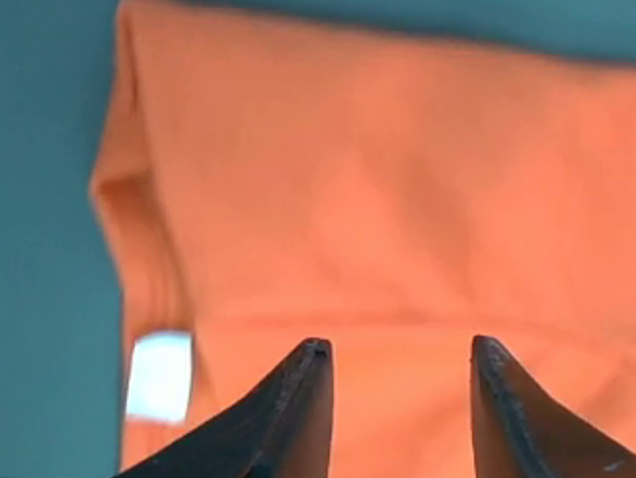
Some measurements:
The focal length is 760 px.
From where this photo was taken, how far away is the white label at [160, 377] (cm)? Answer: 22.6 centimetres
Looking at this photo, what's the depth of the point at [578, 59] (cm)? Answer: 21.4 centimetres
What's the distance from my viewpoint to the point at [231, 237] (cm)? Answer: 21.1 centimetres
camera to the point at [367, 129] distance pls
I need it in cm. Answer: 20.9 centimetres
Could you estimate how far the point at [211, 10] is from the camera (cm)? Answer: 19.8 centimetres
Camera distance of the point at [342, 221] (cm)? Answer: 21.4 centimetres
